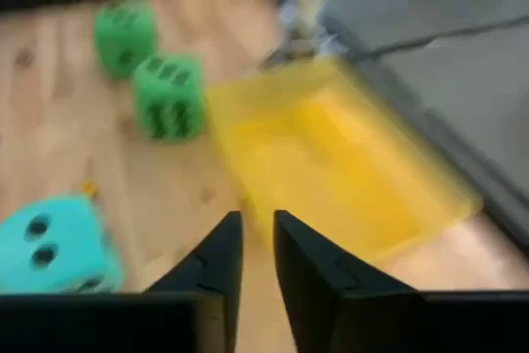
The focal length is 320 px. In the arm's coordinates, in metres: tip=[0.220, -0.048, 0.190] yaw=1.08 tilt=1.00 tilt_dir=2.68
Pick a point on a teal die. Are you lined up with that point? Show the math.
Teal die: at (53, 255)
Spot straight below the gripper: (253, 342)
Offset right in the picture ≈ -0.155 m
Offset up in the picture ≈ 0.045 m
Picture right, in the arm's axes = (cos(yaw), sin(yaw)) = (cos(1.08), sin(1.08)) = (0.471, 0.882)
Picture up, in the arm's axes = (-sin(yaw), cos(yaw)) = (-0.882, 0.471)
Move = offset right × picture right + offset up × picture up = -0.155 × (0.471, 0.882) + 0.045 × (-0.882, 0.471) = (-0.113, -0.116) m
Goal = tip + move = (0.220, -0.048) + (-0.113, -0.116) = (0.107, -0.164) m
Length of the move = √((-0.113)² + (-0.116)²) = 0.162 m
Lined up (within 0.02 m)? 0.162 ≥ 0.02, so no
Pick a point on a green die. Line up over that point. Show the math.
Green die: at (168, 88)
Spot straight below the gripper: (253, 342)
Offset right in the picture ≈ -0.090 m
Offset up in the picture ≈ 0.242 m
Picture right, in the arm's axes = (cos(yaw), sin(yaw)) = (cos(1.08), sin(1.08)) = (0.471, 0.882)
Picture up, in the arm's axes = (-sin(yaw), cos(yaw)) = (-0.882, 0.471)
Move = offset right × picture right + offset up × picture up = -0.090 × (0.471, 0.882) + 0.242 × (-0.882, 0.471) = (-0.256, 0.035) m
Goal = tip + move = (0.220, -0.048) + (-0.256, 0.035) = (-0.036, -0.013) m
Length of the move = √((-0.256)² + 0.035²) = 0.258 m
Lined up to begin with (within 0.02 m)? 0.258 ≥ 0.02, so no
